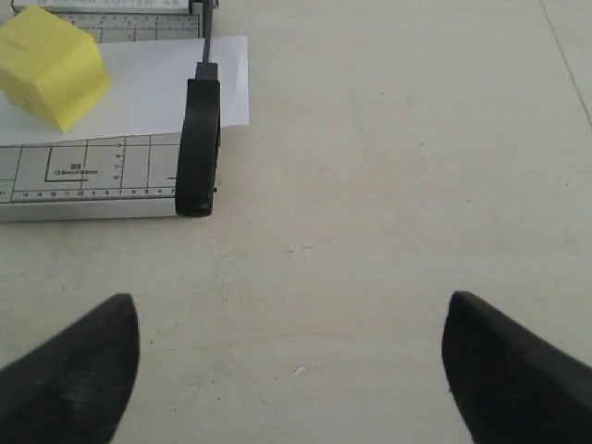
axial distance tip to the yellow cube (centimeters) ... 25.2
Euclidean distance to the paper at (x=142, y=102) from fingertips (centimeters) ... 33.5
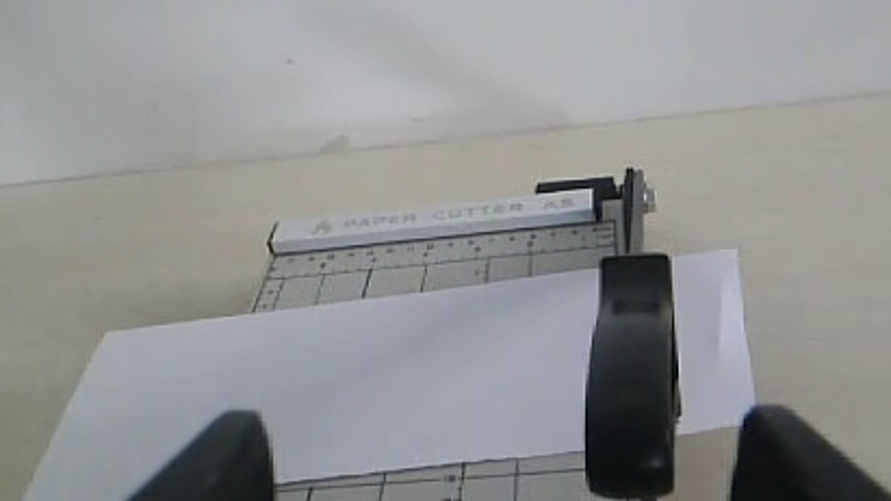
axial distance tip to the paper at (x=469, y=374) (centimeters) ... 28.2
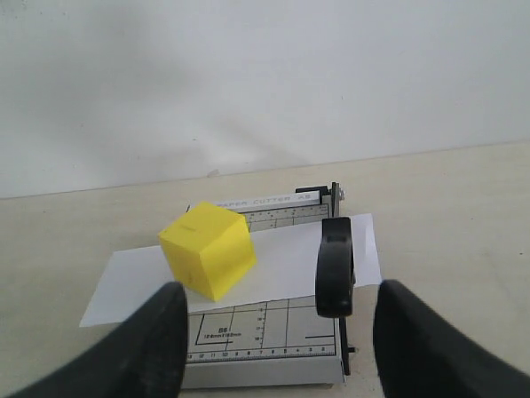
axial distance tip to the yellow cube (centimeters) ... 24.1
